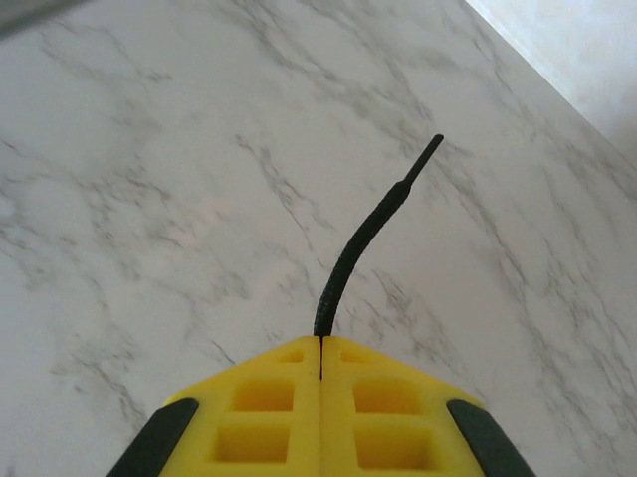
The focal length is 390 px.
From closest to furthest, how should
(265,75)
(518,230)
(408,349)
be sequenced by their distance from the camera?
(408,349)
(265,75)
(518,230)

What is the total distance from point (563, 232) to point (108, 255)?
387 millimetres

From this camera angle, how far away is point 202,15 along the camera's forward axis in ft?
1.006

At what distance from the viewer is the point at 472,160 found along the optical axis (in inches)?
14.09

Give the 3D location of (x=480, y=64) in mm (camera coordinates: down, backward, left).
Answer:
(-182, -406, -171)

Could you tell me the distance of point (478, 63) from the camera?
1.330 feet

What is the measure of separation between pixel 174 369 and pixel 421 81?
1.055ft

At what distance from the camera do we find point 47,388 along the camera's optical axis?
7.94 inches

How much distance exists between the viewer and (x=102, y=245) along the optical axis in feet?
0.759

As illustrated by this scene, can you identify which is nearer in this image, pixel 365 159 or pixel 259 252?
pixel 259 252

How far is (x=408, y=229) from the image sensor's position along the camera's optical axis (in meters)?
0.310

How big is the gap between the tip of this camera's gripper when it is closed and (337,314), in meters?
0.175

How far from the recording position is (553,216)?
0.373m

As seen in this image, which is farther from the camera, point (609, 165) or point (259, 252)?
point (609, 165)

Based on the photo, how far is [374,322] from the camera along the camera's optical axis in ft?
0.904

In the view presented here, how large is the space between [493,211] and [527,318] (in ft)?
0.316

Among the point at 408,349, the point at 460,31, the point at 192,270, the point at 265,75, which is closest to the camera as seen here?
the point at 192,270

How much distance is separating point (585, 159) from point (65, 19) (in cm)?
49.3

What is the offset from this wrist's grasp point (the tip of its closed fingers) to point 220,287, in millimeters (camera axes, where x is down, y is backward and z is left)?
(3, -152, 62)

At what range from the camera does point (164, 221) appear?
248mm

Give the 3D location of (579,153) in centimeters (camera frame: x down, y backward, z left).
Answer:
(-9.0, -41.6, -28.3)

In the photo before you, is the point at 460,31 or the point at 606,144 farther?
the point at 606,144

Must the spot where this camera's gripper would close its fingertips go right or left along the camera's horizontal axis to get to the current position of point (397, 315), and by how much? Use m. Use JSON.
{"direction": "right", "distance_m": 0.057}

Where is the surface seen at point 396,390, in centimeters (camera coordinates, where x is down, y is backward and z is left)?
(2.8, -7.1, -1.5)

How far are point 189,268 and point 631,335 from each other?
0.396 m

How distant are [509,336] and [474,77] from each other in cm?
25.9

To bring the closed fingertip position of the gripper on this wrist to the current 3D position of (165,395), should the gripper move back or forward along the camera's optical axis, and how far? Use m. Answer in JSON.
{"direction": "forward", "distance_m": 0.124}
